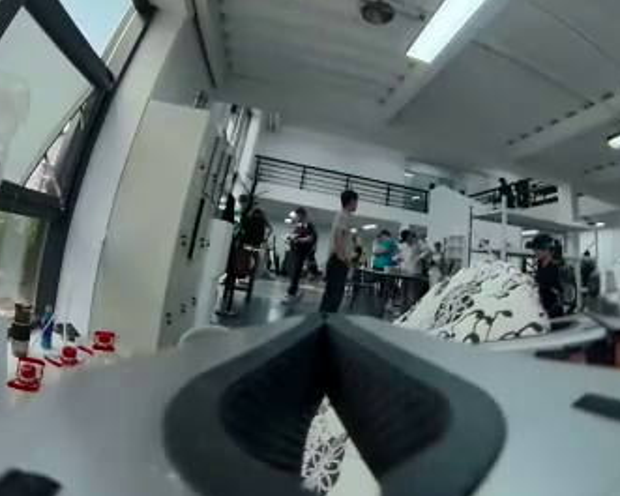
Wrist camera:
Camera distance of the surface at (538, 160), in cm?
314.4 centimeters

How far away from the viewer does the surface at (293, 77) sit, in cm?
253.1 centimeters

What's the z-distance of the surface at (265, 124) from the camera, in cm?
401.0 centimeters

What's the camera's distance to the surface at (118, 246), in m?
1.414 meters

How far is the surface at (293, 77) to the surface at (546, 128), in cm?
299.2 centimeters

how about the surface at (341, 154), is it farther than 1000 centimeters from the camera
nope

